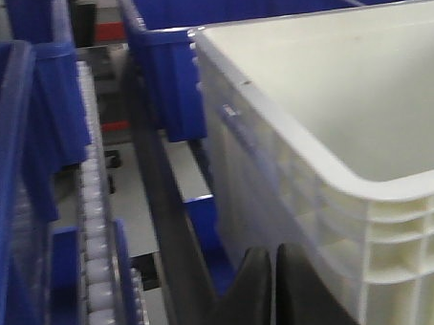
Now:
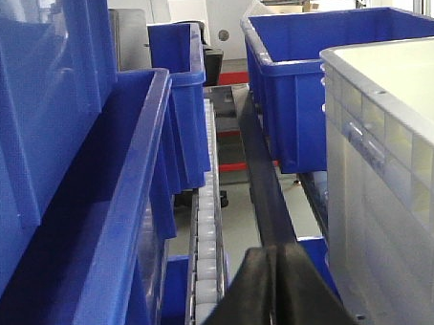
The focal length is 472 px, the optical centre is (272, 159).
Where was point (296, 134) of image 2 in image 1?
[178, 103]
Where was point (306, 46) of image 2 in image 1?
[184, 6]
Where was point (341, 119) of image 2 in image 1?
[215, 101]
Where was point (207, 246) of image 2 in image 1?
[96, 223]
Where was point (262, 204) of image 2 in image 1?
[147, 178]
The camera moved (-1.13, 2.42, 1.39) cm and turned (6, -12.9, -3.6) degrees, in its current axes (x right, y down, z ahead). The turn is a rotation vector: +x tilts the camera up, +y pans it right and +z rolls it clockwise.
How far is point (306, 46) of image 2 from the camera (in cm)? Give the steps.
Same point in image 1: (184, 6)
Lens distortion: small
Without the rotation = (184, 6) rotated by (-6, 12.9, 3.6) degrees = (300, 59)
Shift in y = 59 - 46 = 13 px
Pixels from centre = 59 - 159 = -100 px
Depth = (focal length * move down - pixels from centre * move ahead) / shift = (472 * 2.42 - (-100) * 1.39) / 13 = (1142.24 - (-139)) / 13 = 1281.24 / 13 = 98.6 cm
